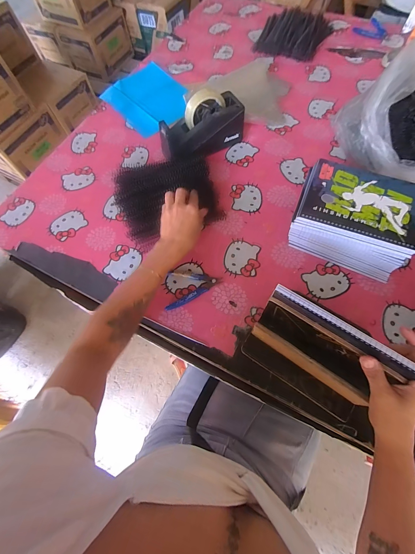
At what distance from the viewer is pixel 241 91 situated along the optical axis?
733mm

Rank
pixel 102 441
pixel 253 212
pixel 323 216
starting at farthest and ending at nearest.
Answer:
pixel 102 441 > pixel 253 212 > pixel 323 216

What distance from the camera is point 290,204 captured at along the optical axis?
58.2cm

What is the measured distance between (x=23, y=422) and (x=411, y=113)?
79.2 cm

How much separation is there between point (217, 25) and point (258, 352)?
1.143 m

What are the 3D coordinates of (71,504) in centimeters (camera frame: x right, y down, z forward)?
(-10.0, 16.7, 18.7)

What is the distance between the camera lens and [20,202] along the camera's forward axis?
0.634 metres

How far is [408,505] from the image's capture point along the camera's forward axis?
0.313 meters

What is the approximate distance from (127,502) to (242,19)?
1.348m

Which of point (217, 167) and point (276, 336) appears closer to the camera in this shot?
point (276, 336)

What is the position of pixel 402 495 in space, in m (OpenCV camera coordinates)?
(0.241, 0.270, 0.315)

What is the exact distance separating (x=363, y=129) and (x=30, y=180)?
0.798m

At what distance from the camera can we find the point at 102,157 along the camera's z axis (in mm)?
684

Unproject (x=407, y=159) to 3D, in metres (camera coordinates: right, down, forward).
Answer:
(0.418, -0.245, 0.532)

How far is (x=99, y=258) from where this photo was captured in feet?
1.817

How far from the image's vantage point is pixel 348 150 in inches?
23.33

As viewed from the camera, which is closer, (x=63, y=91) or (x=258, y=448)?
(x=258, y=448)

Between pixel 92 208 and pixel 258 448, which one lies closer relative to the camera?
pixel 258 448

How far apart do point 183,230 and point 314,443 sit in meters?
0.550

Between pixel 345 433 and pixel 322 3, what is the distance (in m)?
2.550

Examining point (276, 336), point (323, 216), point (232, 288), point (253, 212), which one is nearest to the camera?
point (276, 336)

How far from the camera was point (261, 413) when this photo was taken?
56.9cm

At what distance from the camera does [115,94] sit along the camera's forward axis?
801mm
